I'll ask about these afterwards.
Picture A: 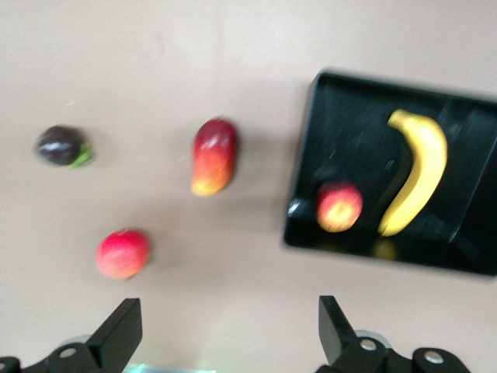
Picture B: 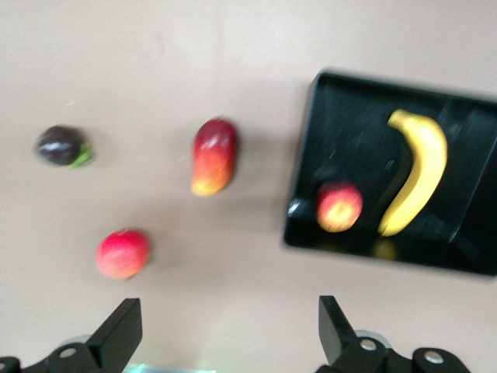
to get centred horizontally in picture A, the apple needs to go left.
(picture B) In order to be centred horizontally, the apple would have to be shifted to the left.
